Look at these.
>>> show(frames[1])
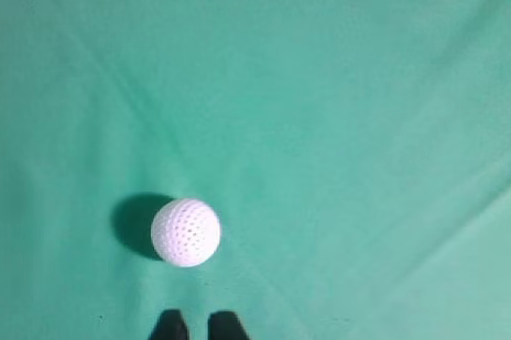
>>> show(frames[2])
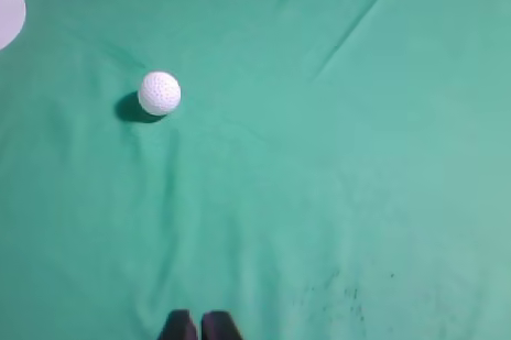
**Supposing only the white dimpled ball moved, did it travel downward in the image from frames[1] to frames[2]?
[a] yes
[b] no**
[b]

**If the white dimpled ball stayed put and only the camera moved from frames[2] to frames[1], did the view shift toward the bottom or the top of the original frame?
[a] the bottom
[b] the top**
[b]

